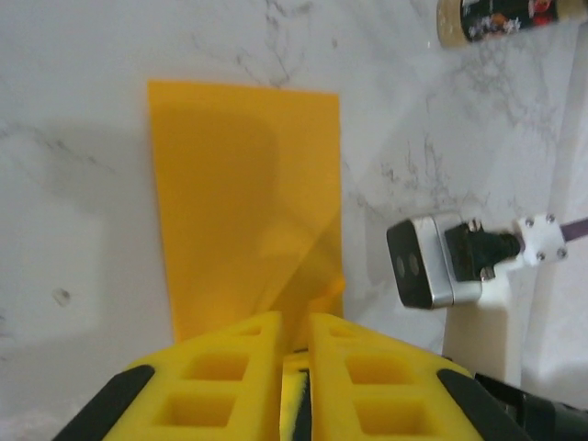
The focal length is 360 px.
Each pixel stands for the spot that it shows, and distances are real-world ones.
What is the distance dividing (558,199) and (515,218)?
0.205 metres

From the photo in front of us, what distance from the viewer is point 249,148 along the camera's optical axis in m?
0.145

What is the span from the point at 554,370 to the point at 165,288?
64.2cm

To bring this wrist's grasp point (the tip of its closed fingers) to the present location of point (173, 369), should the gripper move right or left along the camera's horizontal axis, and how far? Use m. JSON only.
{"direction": "left", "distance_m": 0.022}

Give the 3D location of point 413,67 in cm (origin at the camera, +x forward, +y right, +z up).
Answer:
(22.5, 7.6, 9.5)

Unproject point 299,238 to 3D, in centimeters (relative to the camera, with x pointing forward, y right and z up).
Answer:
(17.1, 0.3, -0.9)

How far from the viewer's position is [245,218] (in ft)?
0.485

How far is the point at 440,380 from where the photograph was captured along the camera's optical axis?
0.060 metres

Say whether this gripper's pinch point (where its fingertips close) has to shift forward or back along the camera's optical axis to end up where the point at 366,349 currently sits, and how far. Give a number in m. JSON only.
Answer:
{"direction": "back", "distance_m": 0.025}

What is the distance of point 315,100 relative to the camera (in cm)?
16.8

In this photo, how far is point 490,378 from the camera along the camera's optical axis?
0.130 meters

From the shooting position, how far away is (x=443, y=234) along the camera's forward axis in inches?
5.87

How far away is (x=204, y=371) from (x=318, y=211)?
0.380ft

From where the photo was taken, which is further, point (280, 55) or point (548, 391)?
point (548, 391)

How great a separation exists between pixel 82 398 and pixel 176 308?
39 millimetres

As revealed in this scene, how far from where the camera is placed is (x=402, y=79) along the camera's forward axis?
0.714 ft

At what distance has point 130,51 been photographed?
110 millimetres

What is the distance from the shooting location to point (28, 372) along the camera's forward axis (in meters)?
0.102

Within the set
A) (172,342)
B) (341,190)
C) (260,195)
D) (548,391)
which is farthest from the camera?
(548,391)

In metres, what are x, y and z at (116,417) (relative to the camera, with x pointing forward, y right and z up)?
(0.051, -0.025, -0.028)

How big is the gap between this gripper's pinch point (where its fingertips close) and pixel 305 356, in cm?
7.2

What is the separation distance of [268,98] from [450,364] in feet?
0.393

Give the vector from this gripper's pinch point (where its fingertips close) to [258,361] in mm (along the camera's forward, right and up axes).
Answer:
(-29, -7, 3)

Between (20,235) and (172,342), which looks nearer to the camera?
(20,235)

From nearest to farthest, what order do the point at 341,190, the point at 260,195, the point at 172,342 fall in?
the point at 172,342 → the point at 260,195 → the point at 341,190

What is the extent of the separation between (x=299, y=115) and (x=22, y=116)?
103 mm

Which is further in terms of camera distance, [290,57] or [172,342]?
[290,57]
